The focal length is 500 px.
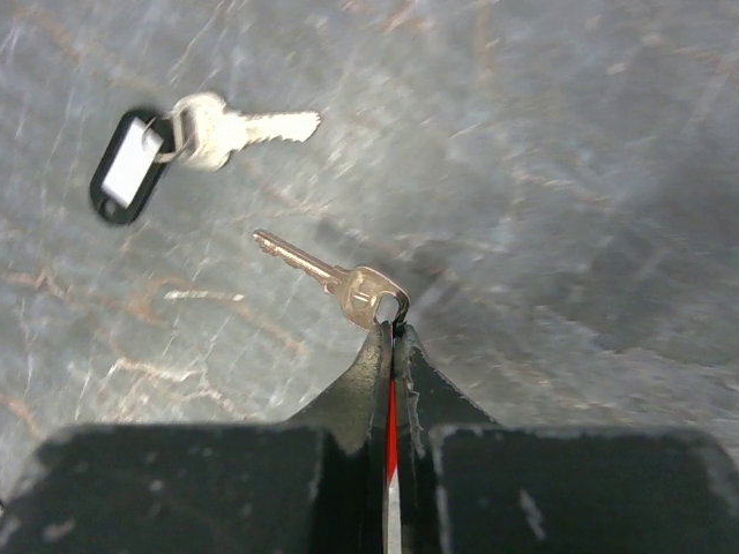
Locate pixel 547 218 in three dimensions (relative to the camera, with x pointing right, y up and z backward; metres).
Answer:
(0.055, 0.018, -0.152)

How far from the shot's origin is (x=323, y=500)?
0.039 m

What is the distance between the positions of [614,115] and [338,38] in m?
0.088

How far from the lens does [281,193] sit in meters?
0.175

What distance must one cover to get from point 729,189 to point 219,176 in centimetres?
16.2

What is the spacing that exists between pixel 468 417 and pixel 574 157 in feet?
0.329

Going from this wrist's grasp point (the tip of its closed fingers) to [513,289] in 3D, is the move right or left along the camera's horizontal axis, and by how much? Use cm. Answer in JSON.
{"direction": "right", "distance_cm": 3.9}

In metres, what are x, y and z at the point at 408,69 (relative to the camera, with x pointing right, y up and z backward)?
(0.012, 0.064, -0.155)

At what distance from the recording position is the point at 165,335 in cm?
20.1

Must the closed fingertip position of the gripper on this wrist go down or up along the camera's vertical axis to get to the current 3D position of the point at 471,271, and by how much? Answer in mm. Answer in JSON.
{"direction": "up", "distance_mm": 19}

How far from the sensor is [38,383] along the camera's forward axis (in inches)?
8.85

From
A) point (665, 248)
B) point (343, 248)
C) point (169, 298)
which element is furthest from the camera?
point (169, 298)

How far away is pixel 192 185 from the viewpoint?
184 mm

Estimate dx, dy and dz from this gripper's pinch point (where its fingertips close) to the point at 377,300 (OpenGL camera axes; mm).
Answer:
(-5, 10, 0)

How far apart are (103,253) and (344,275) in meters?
0.106

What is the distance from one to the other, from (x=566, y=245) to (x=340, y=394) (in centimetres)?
9.5

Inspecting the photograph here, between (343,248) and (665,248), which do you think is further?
(343,248)

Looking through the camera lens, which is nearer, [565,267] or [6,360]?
[565,267]

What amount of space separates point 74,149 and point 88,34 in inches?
1.64

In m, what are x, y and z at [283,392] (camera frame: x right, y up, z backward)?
(-0.032, -0.044, -0.191)

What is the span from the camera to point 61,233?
0.672 feet

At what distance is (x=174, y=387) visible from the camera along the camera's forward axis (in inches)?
8.05

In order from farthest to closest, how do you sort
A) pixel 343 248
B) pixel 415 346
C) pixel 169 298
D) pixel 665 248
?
pixel 169 298
pixel 343 248
pixel 665 248
pixel 415 346

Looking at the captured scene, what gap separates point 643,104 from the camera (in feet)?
0.453

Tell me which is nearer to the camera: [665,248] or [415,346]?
[415,346]

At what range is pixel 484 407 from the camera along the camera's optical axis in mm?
170

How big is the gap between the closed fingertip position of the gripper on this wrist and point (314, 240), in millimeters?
47
